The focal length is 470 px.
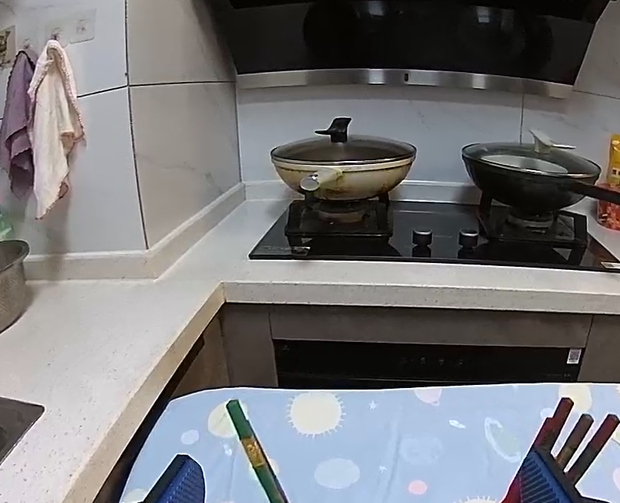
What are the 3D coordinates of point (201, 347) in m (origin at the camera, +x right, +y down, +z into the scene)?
(-0.173, 0.148, 0.723)

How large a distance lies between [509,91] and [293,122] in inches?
23.21

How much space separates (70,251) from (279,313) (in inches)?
17.57

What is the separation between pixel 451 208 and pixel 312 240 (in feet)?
1.394

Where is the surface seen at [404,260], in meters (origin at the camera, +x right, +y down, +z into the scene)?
(0.175, 0.015, 0.865)

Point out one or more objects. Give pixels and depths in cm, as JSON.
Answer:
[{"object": "patterned tablecloth", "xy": [434, 435], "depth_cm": 49.9}, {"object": "black pan", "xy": [534, 174], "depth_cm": 85.4}, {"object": "lidded wok", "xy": [342, 166], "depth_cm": 91.6}]

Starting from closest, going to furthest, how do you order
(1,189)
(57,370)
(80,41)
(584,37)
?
(57,370), (80,41), (1,189), (584,37)

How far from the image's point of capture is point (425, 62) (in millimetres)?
1099

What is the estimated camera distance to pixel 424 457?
0.469 m

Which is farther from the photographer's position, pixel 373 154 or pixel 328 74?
pixel 328 74

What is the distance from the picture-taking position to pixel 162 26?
0.823 m

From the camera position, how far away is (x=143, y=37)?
29.98 inches

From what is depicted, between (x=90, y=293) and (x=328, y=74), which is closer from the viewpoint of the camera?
(x=90, y=293)

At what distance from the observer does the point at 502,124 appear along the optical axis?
1191mm

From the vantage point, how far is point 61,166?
0.758 meters

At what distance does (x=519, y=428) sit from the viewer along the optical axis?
19.63 inches

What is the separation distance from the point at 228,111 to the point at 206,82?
0.167 m

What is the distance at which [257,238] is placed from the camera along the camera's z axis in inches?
40.42
